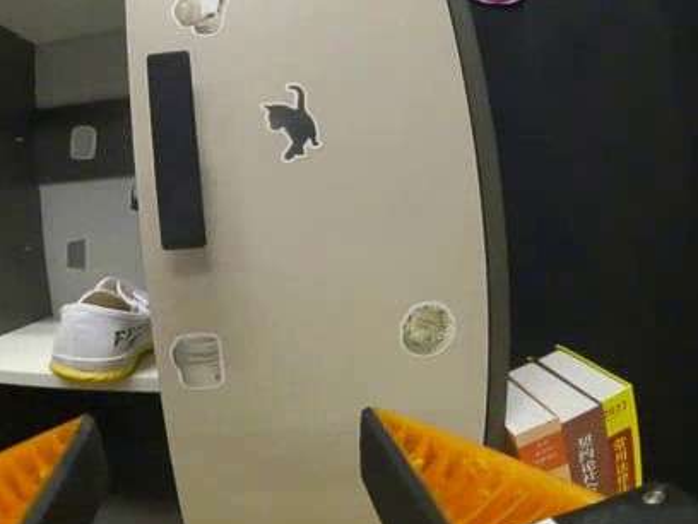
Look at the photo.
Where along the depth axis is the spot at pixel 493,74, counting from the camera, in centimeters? 86.0 centimeters.
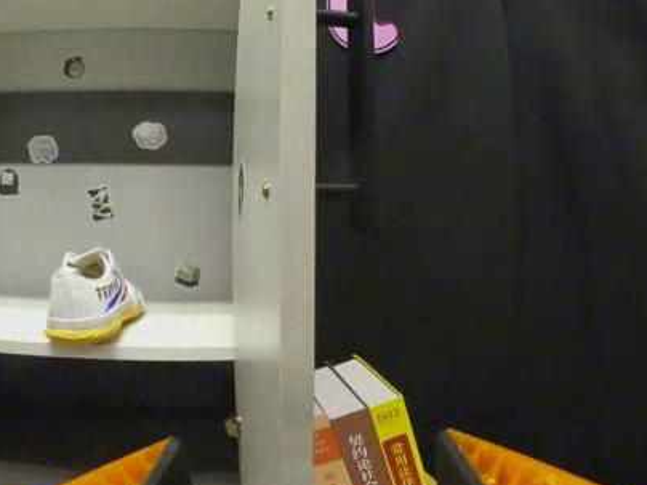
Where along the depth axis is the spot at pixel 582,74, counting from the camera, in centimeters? 87.6 centimeters.
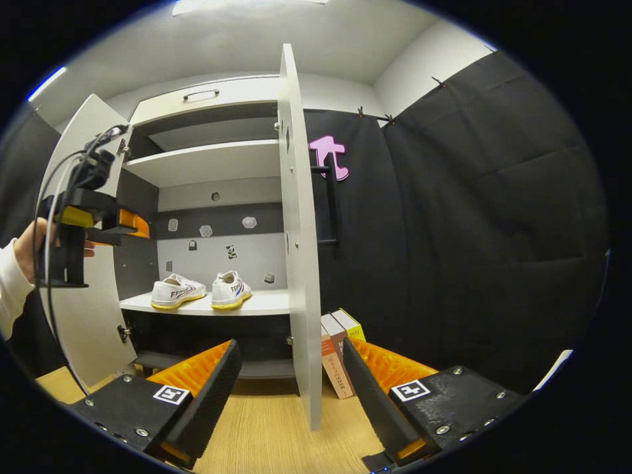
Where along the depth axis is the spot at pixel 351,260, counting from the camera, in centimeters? 94.2 centimeters.
